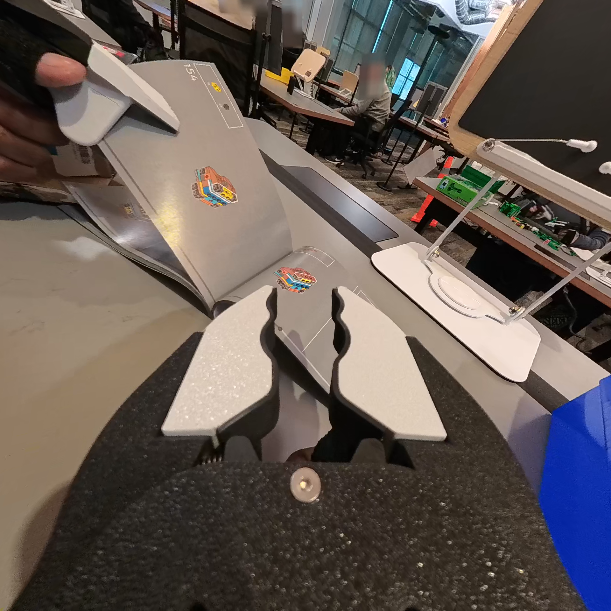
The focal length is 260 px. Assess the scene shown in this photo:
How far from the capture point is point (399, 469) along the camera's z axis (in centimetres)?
5.3

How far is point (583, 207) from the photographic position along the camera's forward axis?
0.269 m

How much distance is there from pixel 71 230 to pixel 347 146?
4142 mm

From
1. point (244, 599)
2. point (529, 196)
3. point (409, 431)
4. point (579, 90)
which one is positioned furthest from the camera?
point (529, 196)

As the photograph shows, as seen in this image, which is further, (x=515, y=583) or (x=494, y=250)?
(x=494, y=250)

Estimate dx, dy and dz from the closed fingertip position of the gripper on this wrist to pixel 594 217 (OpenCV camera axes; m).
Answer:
(0.303, -0.083, 0.124)

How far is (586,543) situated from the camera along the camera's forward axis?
136mm

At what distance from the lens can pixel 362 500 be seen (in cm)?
4.8

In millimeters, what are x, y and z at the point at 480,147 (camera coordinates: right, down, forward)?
(214, -193, 314)

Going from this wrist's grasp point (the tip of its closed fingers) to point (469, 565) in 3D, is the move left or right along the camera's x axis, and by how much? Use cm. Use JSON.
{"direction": "right", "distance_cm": 2.7}

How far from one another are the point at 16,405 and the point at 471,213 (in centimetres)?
163.3

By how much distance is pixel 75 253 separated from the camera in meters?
0.207

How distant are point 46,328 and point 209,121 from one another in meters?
0.200

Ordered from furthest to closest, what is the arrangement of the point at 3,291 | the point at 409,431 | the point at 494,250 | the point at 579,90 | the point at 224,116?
the point at 494,250
the point at 579,90
the point at 224,116
the point at 3,291
the point at 409,431

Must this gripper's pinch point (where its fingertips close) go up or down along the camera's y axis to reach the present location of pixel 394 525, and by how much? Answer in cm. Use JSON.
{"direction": "down", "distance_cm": 4.7}

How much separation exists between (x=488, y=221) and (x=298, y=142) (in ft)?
11.447

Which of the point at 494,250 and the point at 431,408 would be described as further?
the point at 494,250

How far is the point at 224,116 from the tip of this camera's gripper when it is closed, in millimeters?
200

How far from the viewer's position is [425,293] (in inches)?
13.28

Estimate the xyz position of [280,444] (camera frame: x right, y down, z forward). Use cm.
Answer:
(-1.6, 8.6, 16.0)

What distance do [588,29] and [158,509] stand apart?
49.1 cm

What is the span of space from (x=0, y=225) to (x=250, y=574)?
0.303m

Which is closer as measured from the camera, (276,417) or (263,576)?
(263,576)

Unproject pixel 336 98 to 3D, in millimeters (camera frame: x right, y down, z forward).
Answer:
(548, -3611, 4479)

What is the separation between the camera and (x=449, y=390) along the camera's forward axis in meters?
0.075

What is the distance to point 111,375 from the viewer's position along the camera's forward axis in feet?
0.510

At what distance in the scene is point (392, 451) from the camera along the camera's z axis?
0.212 feet
